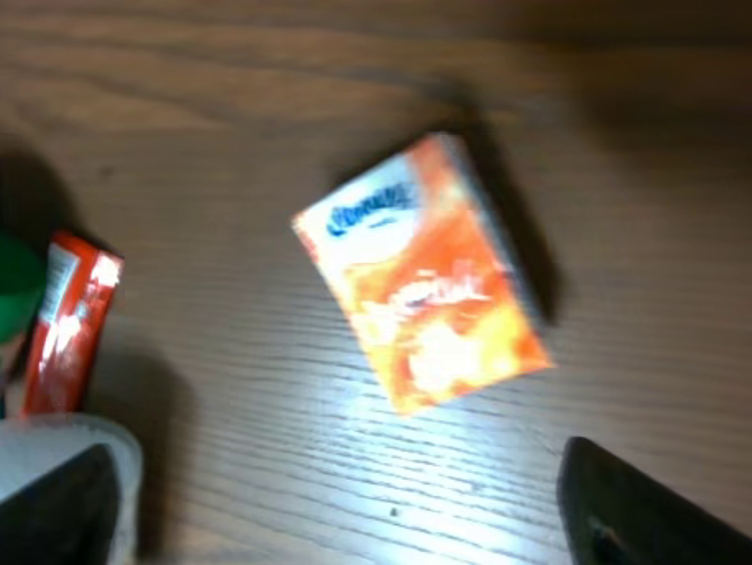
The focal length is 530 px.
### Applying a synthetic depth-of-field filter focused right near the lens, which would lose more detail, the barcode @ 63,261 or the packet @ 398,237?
The barcode.

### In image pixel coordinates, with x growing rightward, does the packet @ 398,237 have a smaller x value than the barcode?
No.

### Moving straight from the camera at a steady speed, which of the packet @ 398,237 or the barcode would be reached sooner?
The packet.

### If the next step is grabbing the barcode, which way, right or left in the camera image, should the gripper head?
Left.

